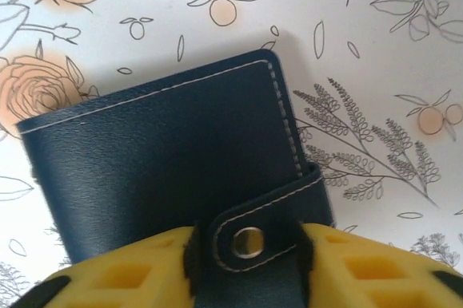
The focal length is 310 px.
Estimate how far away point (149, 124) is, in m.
0.085
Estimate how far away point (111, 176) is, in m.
0.084
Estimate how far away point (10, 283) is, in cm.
10.0
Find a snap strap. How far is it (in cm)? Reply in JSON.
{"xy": [253, 234], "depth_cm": 8.8}
